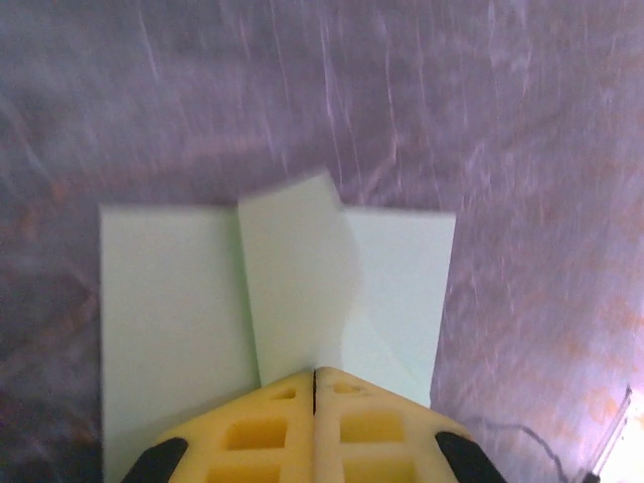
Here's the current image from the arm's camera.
Give the depth of the spot at column 400, row 63 relative to the camera. Give it in centimeters. Return JSON.
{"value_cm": 10.0}
Which one is farther, camera-wise: the spot at column 382, row 360 or the spot at column 135, row 254? Return JSON.
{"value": "spot at column 382, row 360"}
Does the spot at column 19, row 252 appear closer to the camera than the spot at column 417, row 112 in this picture? Return JSON.
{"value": true}
Depth of the spot at column 562, row 321 from the viewer in centimeters? Return JSON.
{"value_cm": 24.8}
Is it more than 10 cm from the camera to the spot at column 577, row 311? Return JSON.
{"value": true}
How long would a straight line from the spot at column 577, row 311 to the spot at column 562, row 321 be in centimeters? Return JSON.
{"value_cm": 3.1}
